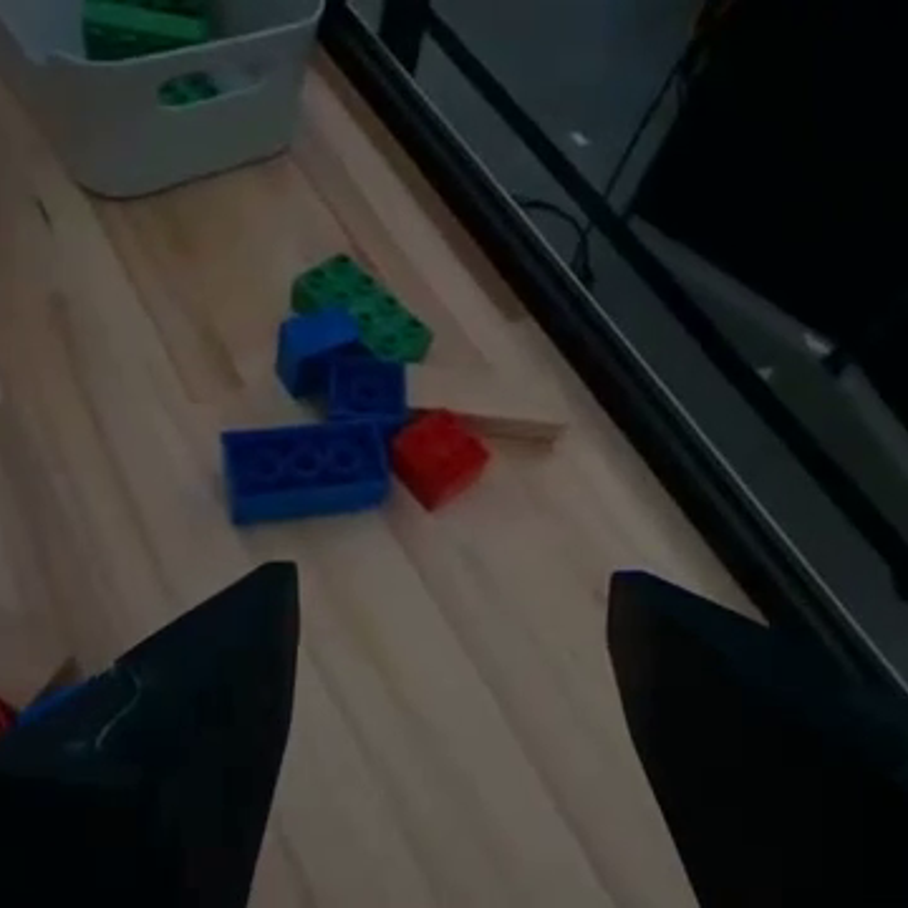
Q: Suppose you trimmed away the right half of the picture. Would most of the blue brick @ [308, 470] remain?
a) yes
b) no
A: a
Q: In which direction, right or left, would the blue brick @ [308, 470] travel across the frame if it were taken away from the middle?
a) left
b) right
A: a
